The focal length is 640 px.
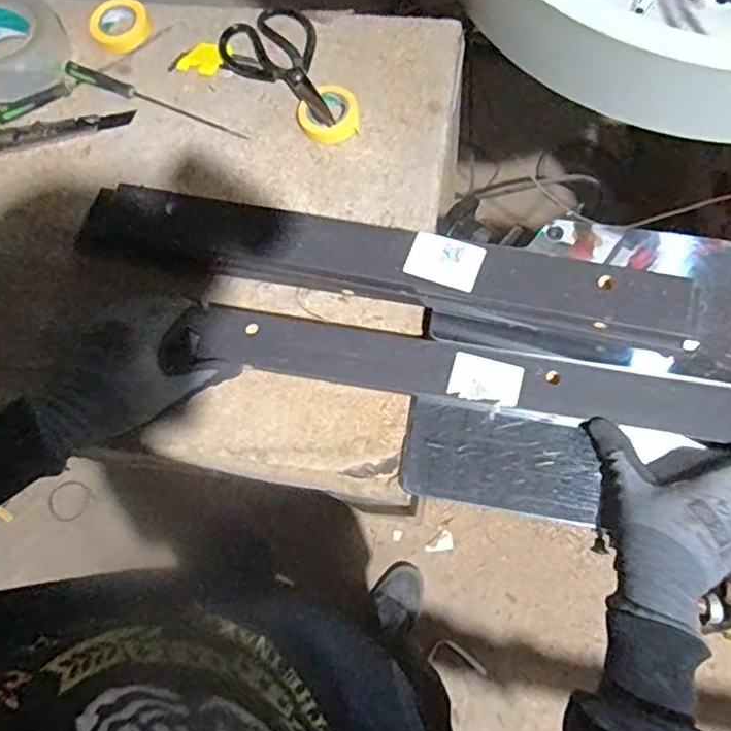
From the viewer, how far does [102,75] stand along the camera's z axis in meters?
0.701

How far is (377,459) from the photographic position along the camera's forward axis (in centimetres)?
57.3

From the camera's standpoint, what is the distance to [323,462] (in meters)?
0.575

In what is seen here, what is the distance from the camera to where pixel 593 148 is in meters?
1.603

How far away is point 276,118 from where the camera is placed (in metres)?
0.666

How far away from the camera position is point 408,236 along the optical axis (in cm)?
53.4

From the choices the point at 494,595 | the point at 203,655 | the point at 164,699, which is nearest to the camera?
the point at 164,699

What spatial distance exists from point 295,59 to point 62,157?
273 mm

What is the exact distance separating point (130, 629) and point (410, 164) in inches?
18.83

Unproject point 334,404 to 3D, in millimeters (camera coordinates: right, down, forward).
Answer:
(-27, 34, 586)

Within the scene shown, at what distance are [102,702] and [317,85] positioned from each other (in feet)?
1.908

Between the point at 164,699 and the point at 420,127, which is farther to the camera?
the point at 420,127

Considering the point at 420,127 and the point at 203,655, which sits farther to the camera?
the point at 420,127

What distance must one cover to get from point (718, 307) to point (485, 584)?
1047 mm

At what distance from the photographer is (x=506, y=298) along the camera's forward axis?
511 millimetres

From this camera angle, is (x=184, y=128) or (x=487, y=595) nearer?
(x=184, y=128)

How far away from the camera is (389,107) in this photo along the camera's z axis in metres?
0.654

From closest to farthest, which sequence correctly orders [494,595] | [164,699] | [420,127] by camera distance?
1. [164,699]
2. [420,127]
3. [494,595]

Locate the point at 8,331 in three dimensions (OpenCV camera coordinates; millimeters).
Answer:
(-355, -36, 653)

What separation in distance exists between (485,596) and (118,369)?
1159 mm

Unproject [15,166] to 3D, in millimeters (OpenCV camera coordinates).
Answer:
(-379, -218, 695)

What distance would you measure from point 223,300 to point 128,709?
39.1cm

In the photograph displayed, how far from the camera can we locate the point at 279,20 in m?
0.697
